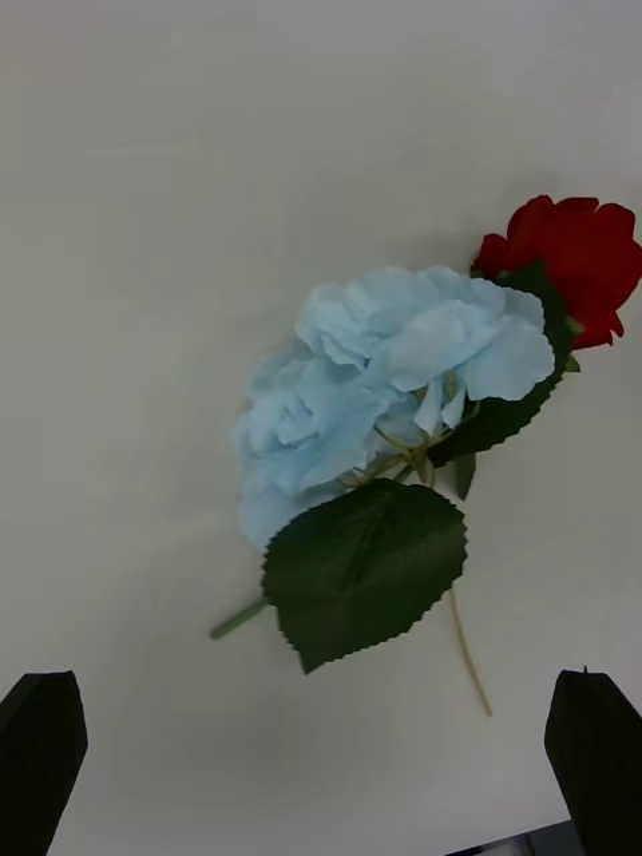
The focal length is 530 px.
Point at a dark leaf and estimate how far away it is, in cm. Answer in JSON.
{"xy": [375, 563], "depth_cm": 22.4}
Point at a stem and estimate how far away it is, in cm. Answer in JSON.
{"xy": [454, 602], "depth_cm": 33.3}
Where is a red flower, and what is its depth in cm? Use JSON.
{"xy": [595, 260], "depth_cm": 25.5}
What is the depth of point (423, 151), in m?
0.296
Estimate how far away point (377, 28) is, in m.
0.280
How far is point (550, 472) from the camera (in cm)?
34.8
